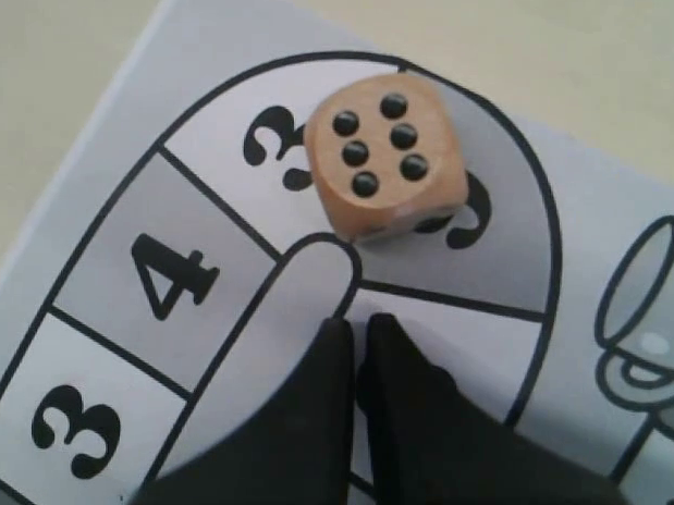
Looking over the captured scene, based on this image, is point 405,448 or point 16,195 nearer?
point 405,448

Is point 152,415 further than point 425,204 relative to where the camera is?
Yes

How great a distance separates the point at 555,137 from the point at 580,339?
0.156 ft

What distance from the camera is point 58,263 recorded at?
14.5cm

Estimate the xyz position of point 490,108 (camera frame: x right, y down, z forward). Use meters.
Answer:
(0.038, -0.036, 0.132)

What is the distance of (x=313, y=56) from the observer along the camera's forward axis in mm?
140

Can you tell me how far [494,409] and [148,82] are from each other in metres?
0.12

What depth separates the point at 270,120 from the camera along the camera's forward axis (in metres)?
0.14

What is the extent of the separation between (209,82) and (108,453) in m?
0.10

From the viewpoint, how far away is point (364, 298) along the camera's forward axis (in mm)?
132

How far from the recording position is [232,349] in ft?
0.45

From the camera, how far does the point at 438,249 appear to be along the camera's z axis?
0.428 ft

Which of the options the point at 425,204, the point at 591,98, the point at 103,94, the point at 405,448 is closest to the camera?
the point at 405,448

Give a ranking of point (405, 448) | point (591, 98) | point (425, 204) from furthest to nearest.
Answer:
point (591, 98) → point (425, 204) → point (405, 448)

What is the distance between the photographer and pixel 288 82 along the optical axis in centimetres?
14.0

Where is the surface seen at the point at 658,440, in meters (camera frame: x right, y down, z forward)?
(0.069, 0.041, 0.119)

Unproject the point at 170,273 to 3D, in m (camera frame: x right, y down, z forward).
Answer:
(-0.043, 0.005, 0.140)

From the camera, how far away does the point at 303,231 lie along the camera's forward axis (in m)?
0.14

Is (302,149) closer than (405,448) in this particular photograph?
No

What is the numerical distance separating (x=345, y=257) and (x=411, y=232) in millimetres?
17

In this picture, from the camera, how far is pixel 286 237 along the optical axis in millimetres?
137

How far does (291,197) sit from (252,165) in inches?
0.54

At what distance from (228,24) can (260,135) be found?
0.03m
